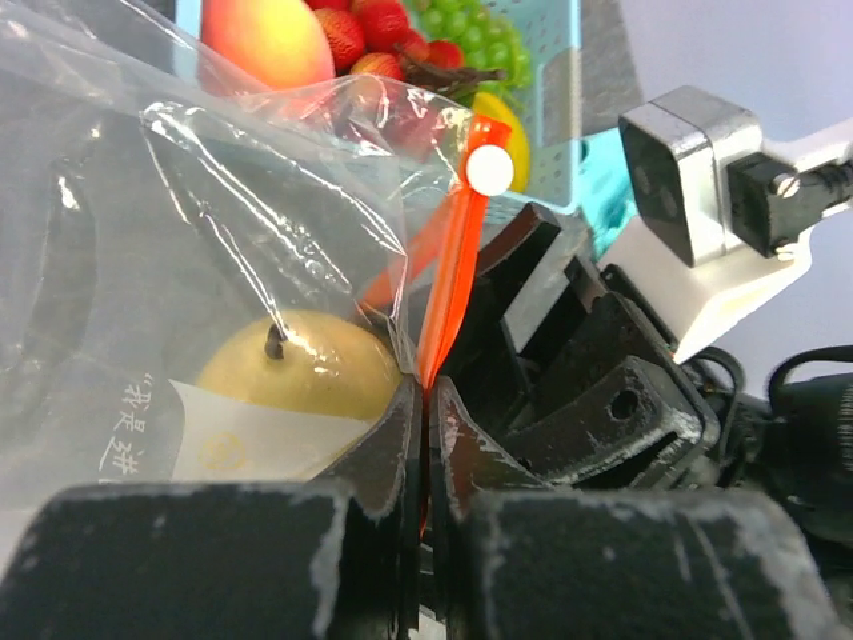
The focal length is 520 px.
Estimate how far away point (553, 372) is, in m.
0.177
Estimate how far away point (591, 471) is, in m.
0.122
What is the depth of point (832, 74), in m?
0.522
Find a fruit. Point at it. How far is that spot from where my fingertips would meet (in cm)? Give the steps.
Where the fingertips would meet: pixel (426, 386), depth ≈ 14.9 cm
Fruit: pixel (273, 39), depth ≈ 26.8 cm
Forward = object depth - fingertip depth = 26.8 - 14.9 = 11.9 cm
Right of the fingertips ≈ -8.1 cm
Down from the fingertips ≈ -16.5 cm
Distance = √(forward² + right² + down²) = √(11.9² + (-8.1)² + (-16.5)²) = 21.9 cm
